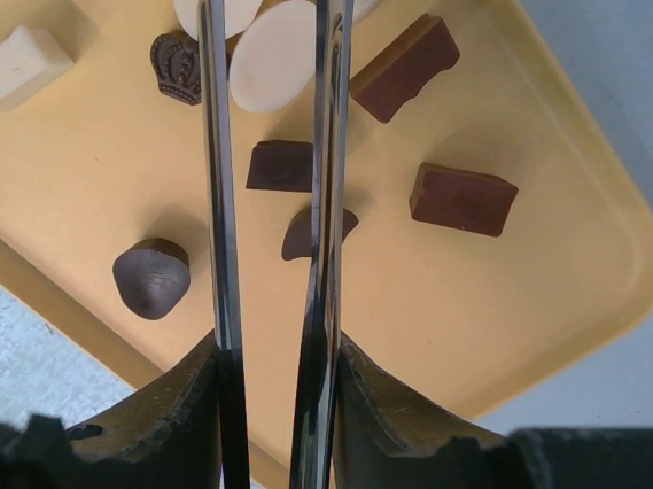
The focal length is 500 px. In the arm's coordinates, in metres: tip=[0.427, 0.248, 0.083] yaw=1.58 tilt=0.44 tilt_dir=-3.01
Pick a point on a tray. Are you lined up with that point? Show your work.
Tray: pixel (41, 184)
Where the gripper would land: (285, 254)
Offset right in the picture ≈ -0.102 m
Offset up in the picture ≈ 0.028 m
Picture right, in the arm's axes = (cos(yaw), sin(yaw)) = (cos(1.58), sin(1.58)) = (-0.009, 1.000)
Picture up, in the arm's axes = (-sin(yaw), cos(yaw)) = (-1.000, -0.009)
Move = offset right * picture right + offset up * picture up = -0.102 * (-0.009, 1.000) + 0.028 * (-1.000, -0.009) = (-0.027, -0.102) m
New position = tip + move = (0.427, 0.248) + (-0.027, -0.102) = (0.400, 0.146) m
Distance to move = sqrt((-0.027)^2 + (-0.102)^2) = 0.106 m
Lined up (within 0.02 m)? 0.106 >= 0.02, so no
